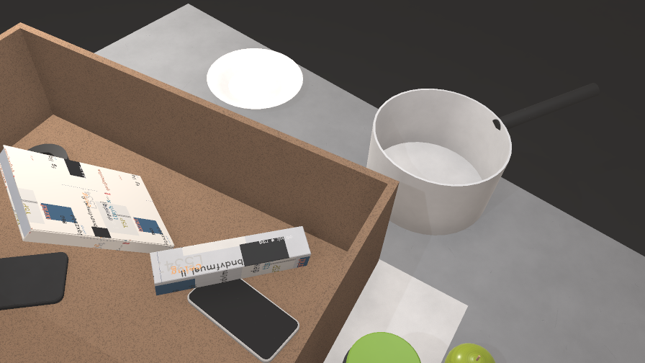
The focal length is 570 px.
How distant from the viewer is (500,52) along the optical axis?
2207 mm

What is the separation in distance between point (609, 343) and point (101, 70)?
30.60 inches

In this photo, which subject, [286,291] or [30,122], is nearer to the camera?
[286,291]

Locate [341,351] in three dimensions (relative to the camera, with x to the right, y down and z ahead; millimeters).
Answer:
(24, 213, 711)

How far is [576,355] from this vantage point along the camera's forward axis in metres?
0.730

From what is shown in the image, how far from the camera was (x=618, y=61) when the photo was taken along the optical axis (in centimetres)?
222.2

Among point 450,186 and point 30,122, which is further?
point 30,122

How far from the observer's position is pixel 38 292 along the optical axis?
72.3 cm

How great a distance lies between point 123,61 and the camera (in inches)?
41.52

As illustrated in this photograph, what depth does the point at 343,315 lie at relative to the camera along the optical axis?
69.6 centimetres

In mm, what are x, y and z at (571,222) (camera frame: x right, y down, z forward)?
(384, 64, 875)

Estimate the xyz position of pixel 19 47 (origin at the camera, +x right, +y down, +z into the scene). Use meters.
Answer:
(-0.443, -0.196, 0.833)

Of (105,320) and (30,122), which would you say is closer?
(105,320)

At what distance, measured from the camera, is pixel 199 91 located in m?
1.014

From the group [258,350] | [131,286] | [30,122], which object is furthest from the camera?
[30,122]

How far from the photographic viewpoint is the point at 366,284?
777 mm

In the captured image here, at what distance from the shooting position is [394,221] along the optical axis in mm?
847

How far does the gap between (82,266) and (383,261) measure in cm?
40.9

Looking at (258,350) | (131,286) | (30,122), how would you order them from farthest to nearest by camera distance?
(30,122)
(131,286)
(258,350)

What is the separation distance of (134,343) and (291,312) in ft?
0.646

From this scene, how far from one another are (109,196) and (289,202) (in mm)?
240

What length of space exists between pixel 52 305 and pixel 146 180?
0.227m

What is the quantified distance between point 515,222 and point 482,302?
16.0cm
